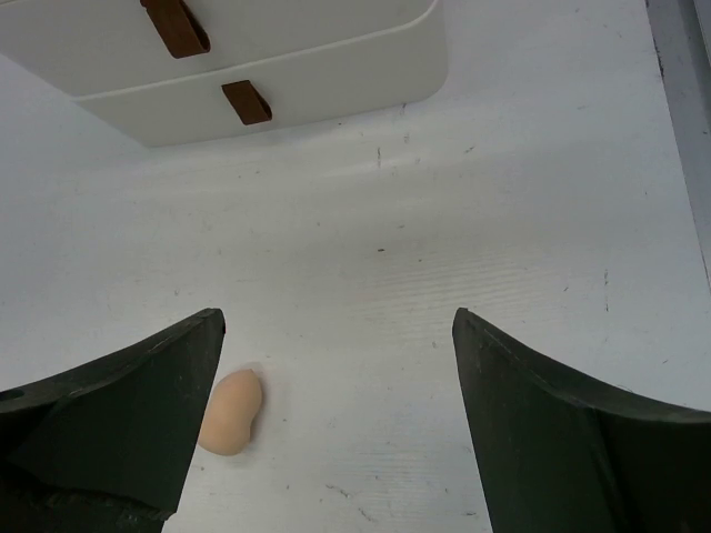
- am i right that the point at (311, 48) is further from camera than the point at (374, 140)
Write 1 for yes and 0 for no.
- 0
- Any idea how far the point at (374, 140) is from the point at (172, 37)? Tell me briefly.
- Estimated: 14.6cm.
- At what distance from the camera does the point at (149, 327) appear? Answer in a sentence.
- I'd estimate 34.2cm.
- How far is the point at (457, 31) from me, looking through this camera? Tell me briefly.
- Maybe 31.7cm.
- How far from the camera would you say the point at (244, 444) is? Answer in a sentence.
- That's 28.5cm.
